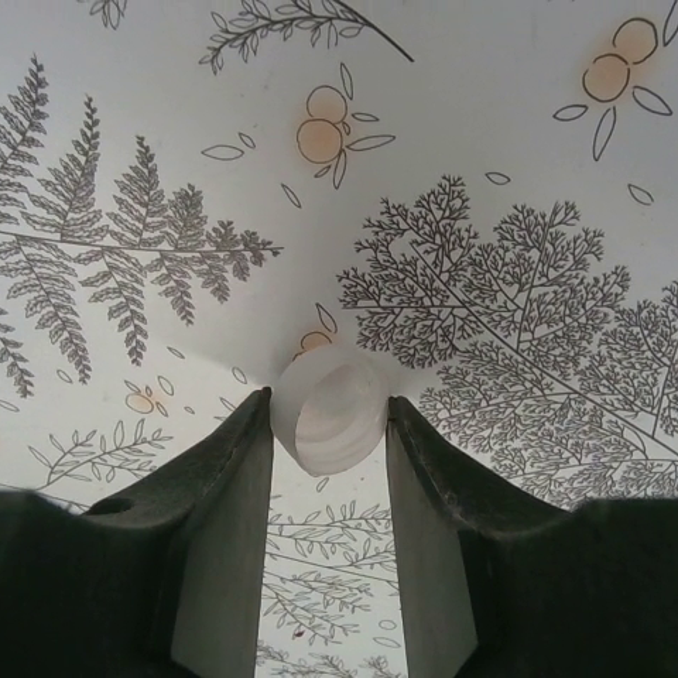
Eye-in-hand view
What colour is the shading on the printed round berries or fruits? Pale orange
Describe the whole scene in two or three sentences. A dark two-fingered gripper reaches in from the bottom of the view and holds a small, whitish, hollow cap between its fingertips. Behind it is a pale surface printed with dark line drawings of ferns, leafy branches and loose leaves. Pairs of circles with soft orange shading are scattered among the plants.
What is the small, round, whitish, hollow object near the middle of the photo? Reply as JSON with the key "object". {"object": "plastic cap"}
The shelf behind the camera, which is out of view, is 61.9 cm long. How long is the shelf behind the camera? 61.9 cm
